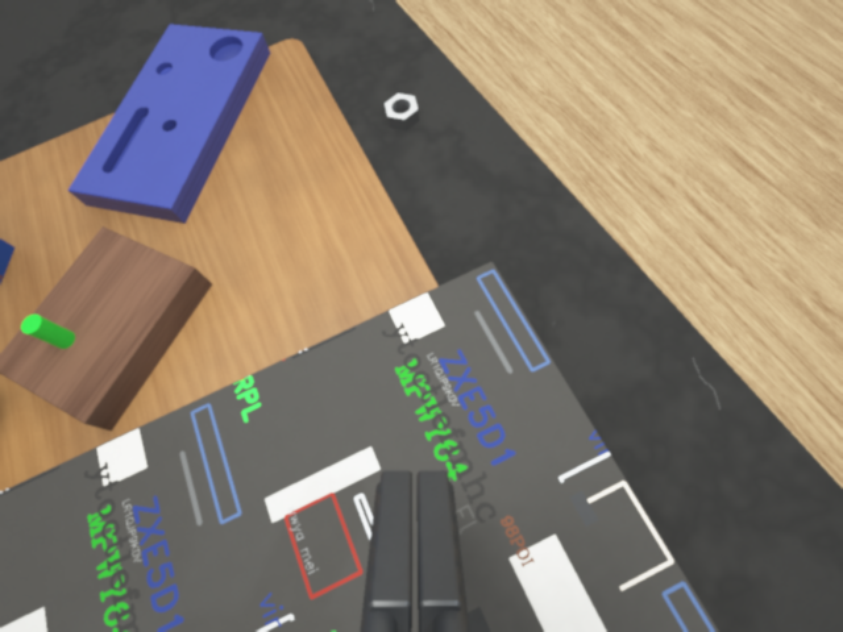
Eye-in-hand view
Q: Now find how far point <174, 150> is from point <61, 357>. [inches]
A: 4.5 inches
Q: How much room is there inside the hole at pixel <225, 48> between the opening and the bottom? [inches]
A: 0.2 inches
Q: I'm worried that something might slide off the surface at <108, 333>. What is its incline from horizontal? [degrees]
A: 0°
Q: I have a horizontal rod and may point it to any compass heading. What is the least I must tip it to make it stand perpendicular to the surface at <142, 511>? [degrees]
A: 90°
